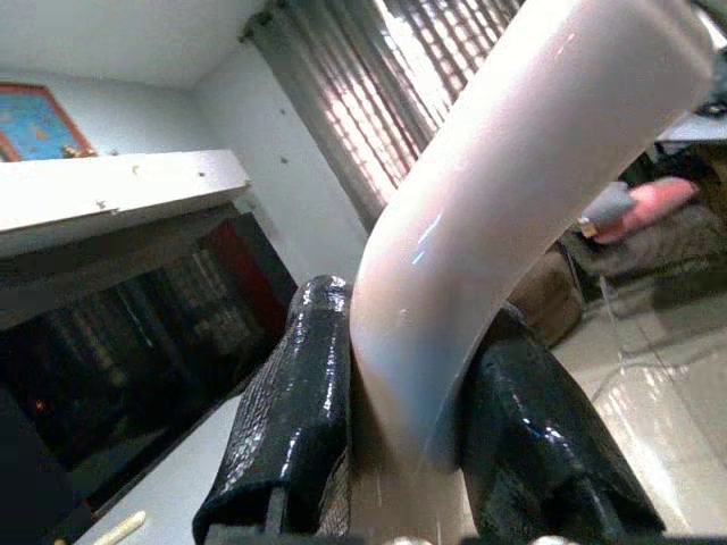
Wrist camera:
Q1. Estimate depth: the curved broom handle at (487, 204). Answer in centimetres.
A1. about 6.2cm

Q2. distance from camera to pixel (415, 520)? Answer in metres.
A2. about 0.073m

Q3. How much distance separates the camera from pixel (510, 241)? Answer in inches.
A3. about 2.5in

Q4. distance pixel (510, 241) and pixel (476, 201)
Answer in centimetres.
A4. about 0.7cm

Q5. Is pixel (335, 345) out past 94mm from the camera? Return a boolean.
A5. false

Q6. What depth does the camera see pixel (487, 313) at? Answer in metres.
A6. about 0.066m

